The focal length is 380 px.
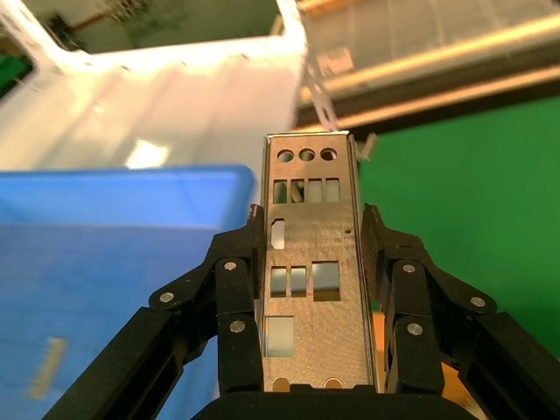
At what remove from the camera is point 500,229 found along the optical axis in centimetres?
56.6

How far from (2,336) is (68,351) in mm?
74

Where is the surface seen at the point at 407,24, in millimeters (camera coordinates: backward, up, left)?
(-1100, 544, -373)

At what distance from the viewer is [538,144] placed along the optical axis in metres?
0.64

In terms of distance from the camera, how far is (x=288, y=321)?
135 mm

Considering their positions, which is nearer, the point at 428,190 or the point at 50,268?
the point at 50,268

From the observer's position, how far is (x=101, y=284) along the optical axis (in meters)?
0.35

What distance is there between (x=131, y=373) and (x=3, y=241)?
42.4cm

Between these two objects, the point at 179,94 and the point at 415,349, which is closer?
the point at 415,349

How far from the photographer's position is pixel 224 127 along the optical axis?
0.50m

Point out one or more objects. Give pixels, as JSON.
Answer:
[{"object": "plate", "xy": [313, 262]}]

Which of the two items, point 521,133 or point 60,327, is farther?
point 521,133

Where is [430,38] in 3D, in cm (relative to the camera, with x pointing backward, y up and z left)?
(-100.3, 45.8, -40.2)

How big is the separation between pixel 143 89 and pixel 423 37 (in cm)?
77.2

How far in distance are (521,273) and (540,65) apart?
63.8cm

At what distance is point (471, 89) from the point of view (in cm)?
95.2

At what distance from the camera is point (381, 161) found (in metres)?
0.77

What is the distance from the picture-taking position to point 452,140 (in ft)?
2.39
